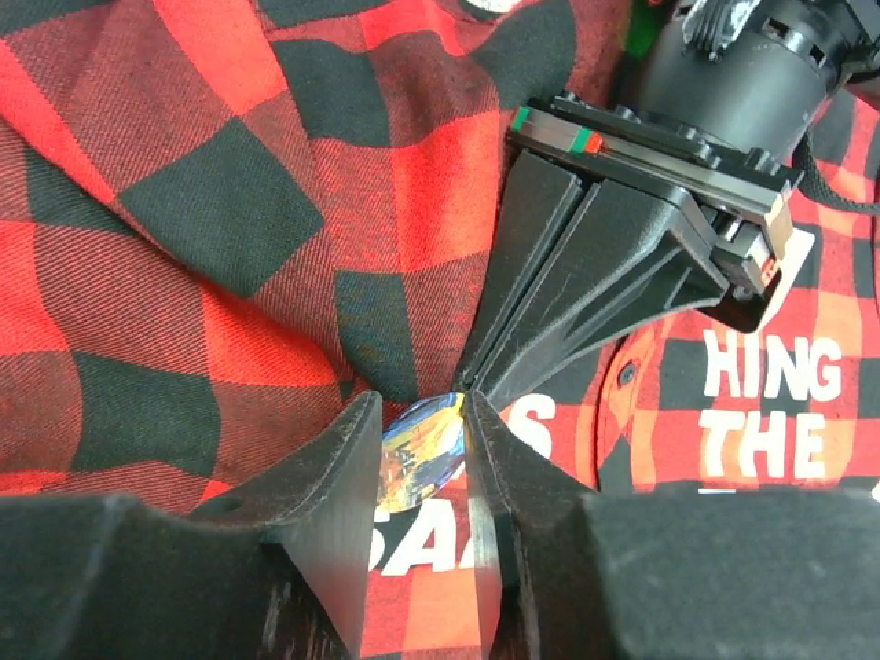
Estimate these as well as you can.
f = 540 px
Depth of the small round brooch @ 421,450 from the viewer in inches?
6.1
